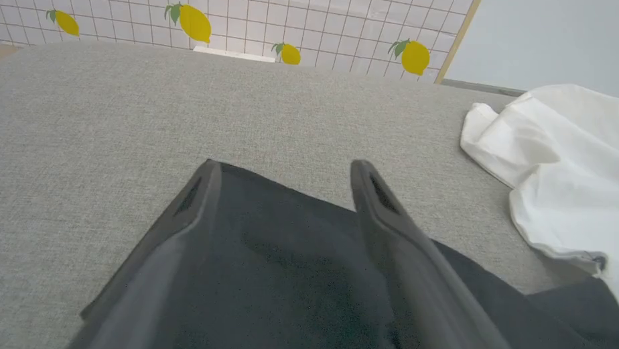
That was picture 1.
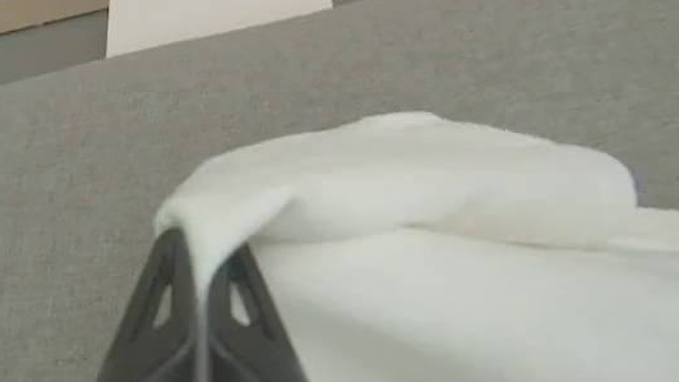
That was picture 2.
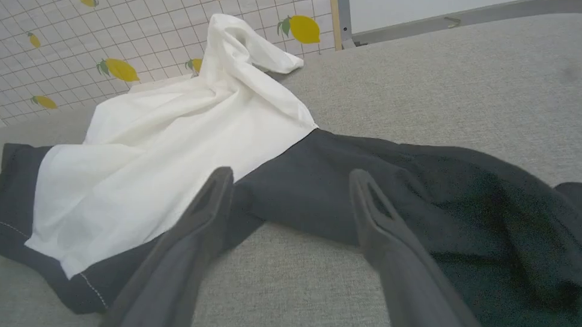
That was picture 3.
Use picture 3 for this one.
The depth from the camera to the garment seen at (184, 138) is 26.6 centimetres.
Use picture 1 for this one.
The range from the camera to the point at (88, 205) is 18.0 centimetres.
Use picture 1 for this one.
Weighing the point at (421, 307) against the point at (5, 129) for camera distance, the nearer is the point at (421, 307).
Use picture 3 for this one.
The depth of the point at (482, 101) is 26.2 centimetres.
